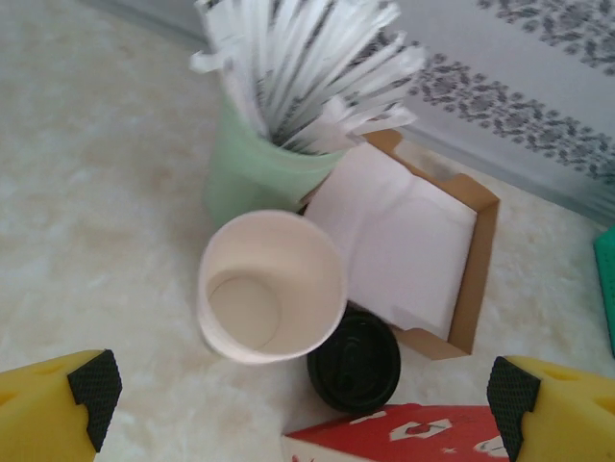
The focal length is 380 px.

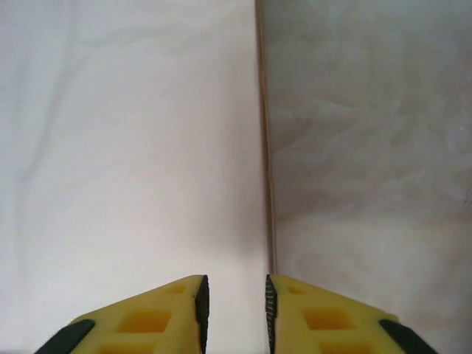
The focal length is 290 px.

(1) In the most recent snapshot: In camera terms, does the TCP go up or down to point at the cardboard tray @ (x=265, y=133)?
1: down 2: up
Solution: 2
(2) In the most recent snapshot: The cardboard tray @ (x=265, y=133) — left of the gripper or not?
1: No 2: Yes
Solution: 1
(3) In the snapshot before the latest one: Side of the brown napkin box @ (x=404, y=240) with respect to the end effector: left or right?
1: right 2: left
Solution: 1
